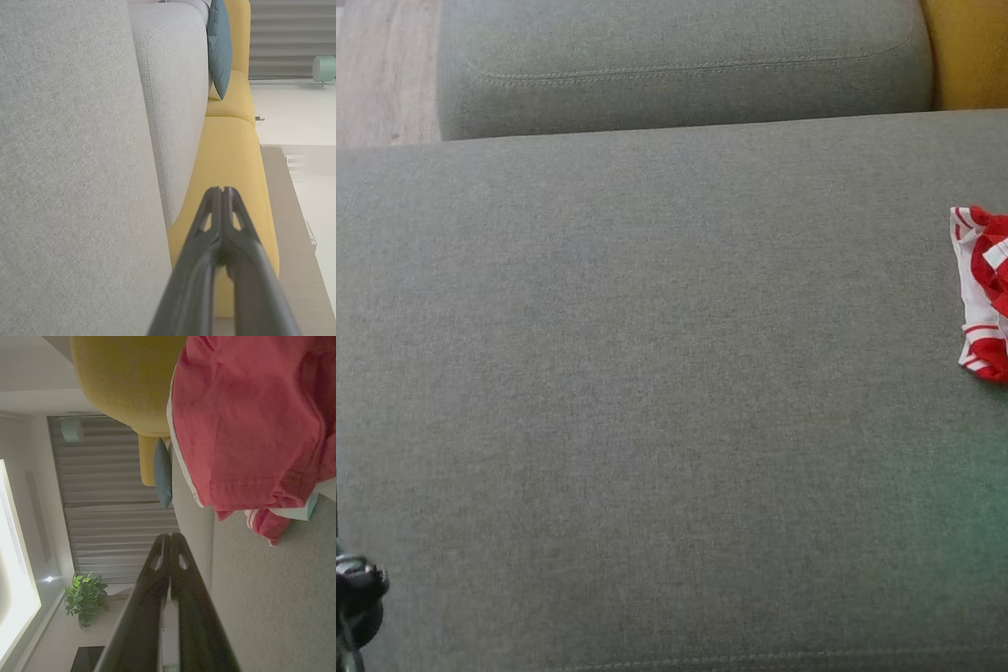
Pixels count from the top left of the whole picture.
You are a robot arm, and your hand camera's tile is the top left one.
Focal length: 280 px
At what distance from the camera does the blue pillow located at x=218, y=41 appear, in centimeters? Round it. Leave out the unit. 156
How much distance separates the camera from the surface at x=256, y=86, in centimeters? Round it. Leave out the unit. 332
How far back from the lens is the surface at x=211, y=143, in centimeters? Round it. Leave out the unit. 140
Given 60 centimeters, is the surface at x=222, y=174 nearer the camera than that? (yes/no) no
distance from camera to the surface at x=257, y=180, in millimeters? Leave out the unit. 1132
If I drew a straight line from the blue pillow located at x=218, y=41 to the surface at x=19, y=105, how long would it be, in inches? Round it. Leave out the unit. 62
